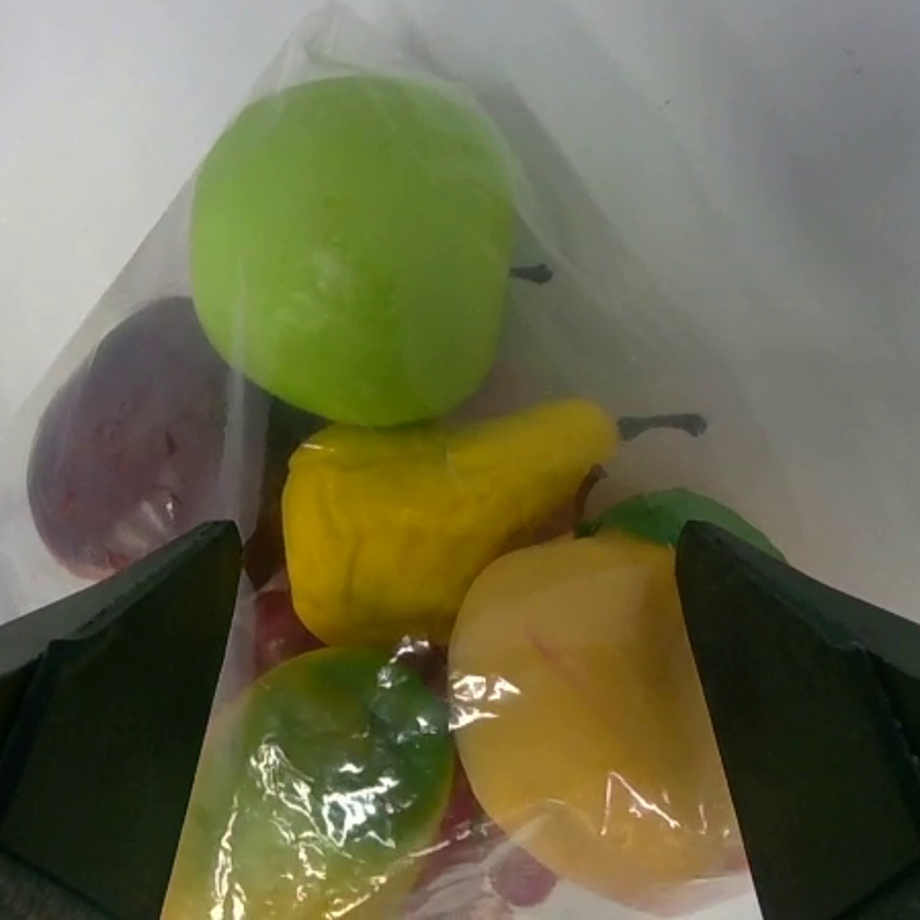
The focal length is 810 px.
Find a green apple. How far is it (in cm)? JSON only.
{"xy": [355, 218], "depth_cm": 15.2}
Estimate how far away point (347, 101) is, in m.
0.158
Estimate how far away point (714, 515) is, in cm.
16.7
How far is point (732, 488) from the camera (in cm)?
19.7
